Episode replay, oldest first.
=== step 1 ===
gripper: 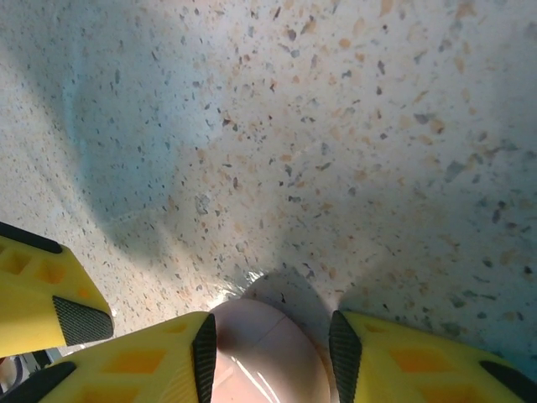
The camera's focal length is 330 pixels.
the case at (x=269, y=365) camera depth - 8.8 centimetres.
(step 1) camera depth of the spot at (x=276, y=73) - 8.4 centimetres.
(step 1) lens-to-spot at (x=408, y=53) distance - 6.4 centimetres.
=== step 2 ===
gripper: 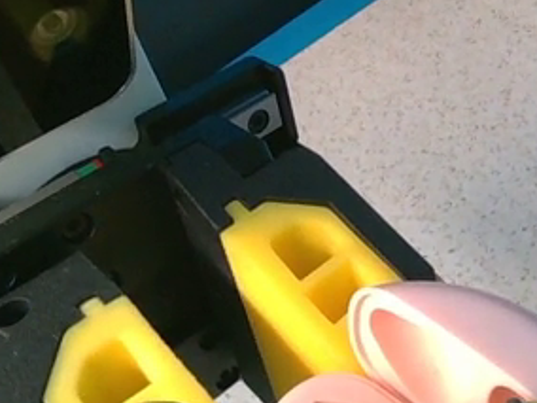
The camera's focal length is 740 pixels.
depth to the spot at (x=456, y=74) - 60.3 centimetres.
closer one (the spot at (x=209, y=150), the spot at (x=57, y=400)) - The spot at (x=57, y=400).
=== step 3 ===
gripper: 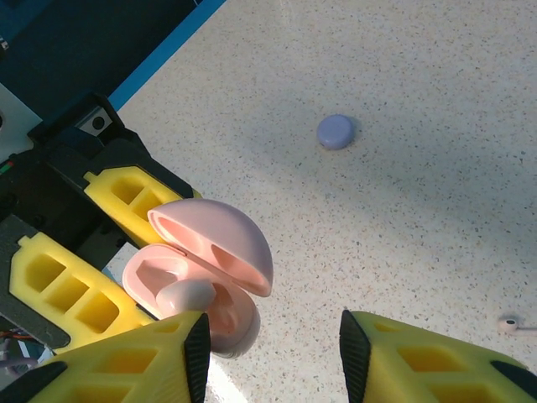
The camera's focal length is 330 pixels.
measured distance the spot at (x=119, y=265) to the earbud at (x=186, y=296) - 43.7 centimetres.
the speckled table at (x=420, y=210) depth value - 37.3 centimetres.
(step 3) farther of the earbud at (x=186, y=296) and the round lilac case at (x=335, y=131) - The round lilac case.
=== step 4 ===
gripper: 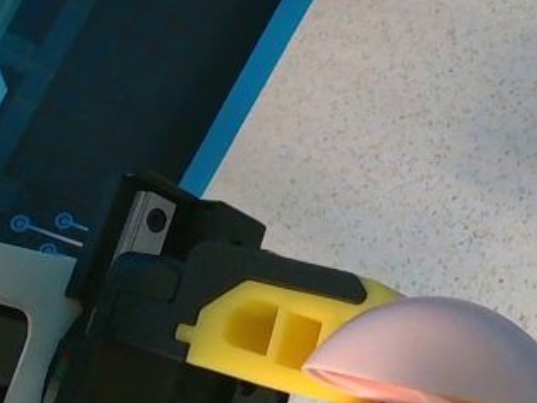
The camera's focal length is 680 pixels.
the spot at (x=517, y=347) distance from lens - 9.8 centimetres.
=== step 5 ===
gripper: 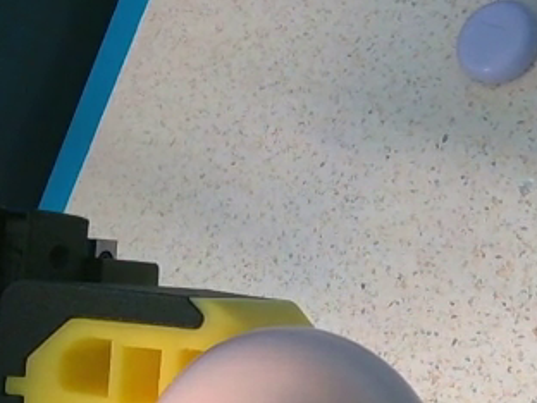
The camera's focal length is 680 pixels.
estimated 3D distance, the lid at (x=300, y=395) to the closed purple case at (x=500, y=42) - 32.7 centimetres.
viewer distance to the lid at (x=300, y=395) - 11.1 centimetres.
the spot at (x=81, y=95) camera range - 74.8 centimetres.
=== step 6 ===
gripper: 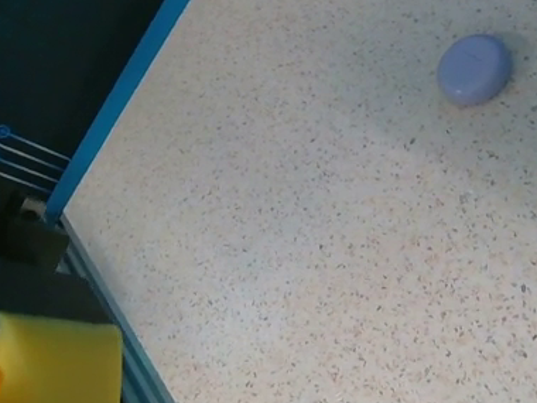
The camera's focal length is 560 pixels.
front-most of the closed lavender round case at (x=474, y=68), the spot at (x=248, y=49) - The closed lavender round case at (x=474, y=68).
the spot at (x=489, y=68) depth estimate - 36.8 centimetres.
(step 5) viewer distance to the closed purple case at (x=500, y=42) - 38.6 centimetres.
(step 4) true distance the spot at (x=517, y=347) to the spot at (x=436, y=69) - 46.9 centimetres.
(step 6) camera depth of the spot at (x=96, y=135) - 73.7 centimetres.
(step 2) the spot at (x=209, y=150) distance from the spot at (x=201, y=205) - 1.5 centimetres.
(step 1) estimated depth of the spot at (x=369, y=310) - 8.5 centimetres.
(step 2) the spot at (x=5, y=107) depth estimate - 12.5 centimetres.
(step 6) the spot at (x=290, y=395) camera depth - 40.6 centimetres.
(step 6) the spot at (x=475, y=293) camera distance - 34.3 centimetres.
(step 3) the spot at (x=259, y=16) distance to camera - 61.6 centimetres.
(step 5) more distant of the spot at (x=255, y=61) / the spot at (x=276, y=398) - The spot at (x=255, y=61).
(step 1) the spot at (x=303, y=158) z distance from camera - 8.6 centimetres.
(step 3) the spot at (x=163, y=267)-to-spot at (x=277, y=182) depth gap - 34.3 centimetres.
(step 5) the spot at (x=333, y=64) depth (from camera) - 49.8 centimetres.
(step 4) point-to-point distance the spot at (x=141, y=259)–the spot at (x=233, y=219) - 3.5 centimetres.
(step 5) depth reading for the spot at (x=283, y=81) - 53.0 centimetres.
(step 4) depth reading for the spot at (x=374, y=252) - 51.5 centimetres.
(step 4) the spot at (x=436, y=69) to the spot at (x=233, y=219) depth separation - 35.5 centimetres.
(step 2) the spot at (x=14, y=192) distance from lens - 14.4 centimetres.
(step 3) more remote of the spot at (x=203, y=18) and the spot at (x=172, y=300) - The spot at (x=203, y=18).
